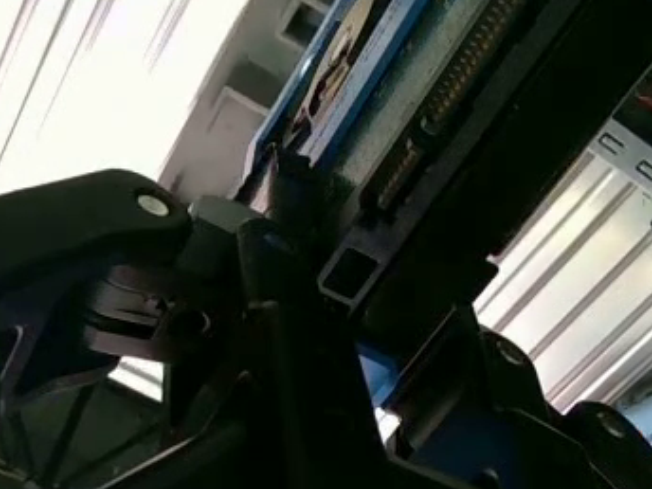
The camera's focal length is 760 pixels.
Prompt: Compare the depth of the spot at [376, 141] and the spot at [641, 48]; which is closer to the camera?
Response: the spot at [641, 48]

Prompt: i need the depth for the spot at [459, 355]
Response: approx. 12.4 cm

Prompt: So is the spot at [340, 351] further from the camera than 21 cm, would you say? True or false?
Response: false

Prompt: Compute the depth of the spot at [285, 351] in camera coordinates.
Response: approx. 8.9 cm

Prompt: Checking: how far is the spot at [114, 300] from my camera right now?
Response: approx. 10.5 cm

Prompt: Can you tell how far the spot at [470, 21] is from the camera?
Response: approx. 11.8 cm

